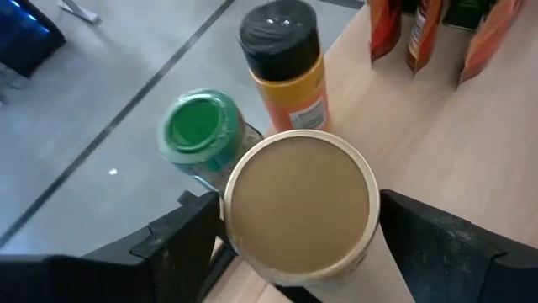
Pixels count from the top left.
**Does moving the green-lidded jar at (x=206, y=138) leftward, as the camera sees it, eat into the gap between it and the round tan-lidded jar at (x=301, y=194)?**
no

**Supposing the image were spun a quarter turn four times, would the green-lidded jar at (x=206, y=138) lie to the right or left of the round tan-lidded jar at (x=301, y=194)?**
left

